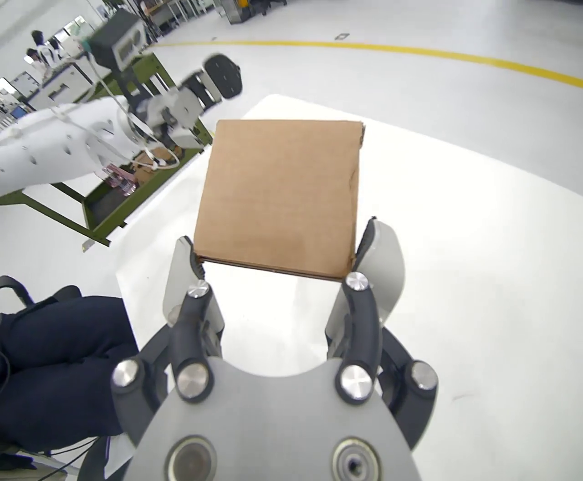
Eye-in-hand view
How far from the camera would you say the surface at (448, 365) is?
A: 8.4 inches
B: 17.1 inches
A: 8.4 inches
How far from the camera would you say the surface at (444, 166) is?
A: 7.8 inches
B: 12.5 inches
B: 12.5 inches
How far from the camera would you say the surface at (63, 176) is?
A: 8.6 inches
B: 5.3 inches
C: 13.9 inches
C: 13.9 inches
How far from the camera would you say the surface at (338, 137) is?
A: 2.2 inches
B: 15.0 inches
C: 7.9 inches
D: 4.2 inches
D: 4.2 inches
